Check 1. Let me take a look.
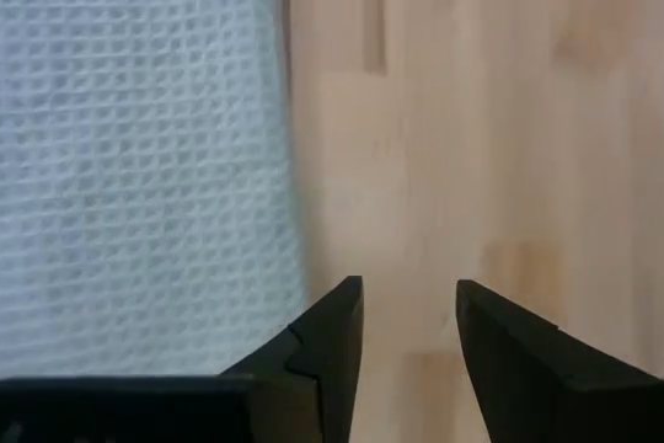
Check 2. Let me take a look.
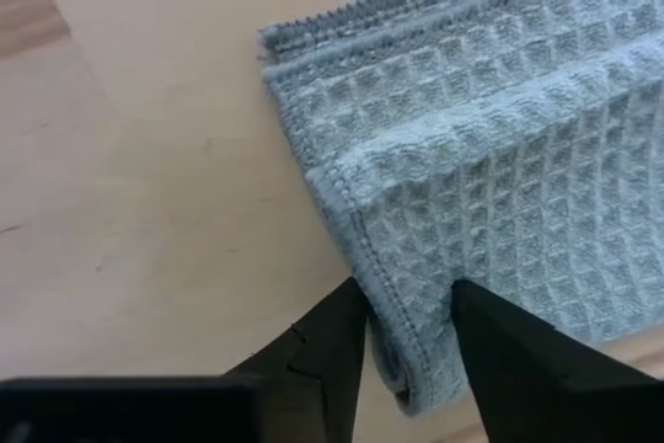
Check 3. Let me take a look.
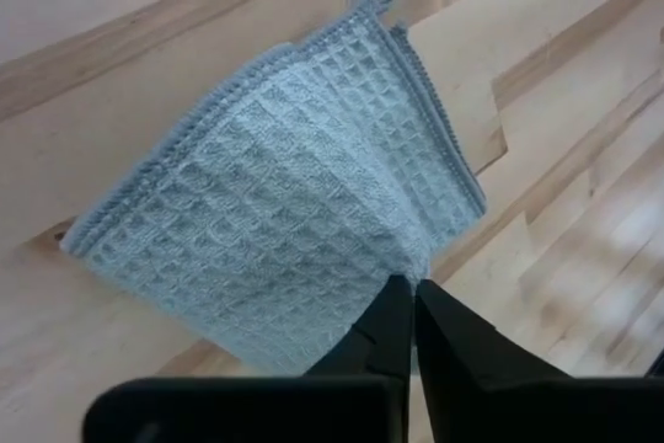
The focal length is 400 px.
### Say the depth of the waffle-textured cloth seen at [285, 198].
0.113 m

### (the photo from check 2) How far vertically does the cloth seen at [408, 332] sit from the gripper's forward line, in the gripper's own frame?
down by 0.003 m

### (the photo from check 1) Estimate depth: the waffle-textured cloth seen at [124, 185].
0.157 m

